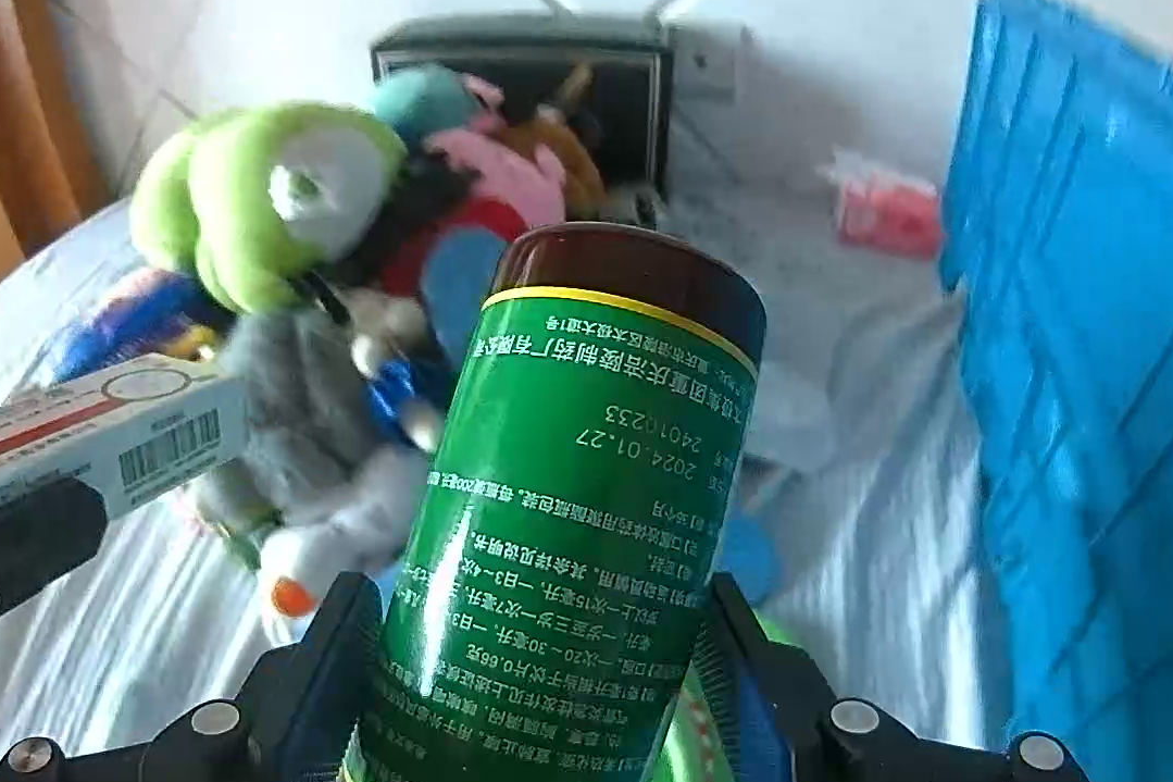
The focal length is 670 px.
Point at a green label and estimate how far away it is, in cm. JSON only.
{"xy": [566, 582], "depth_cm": 9.3}
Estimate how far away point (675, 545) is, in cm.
9.8
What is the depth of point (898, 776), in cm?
6.4
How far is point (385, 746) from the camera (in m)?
0.093
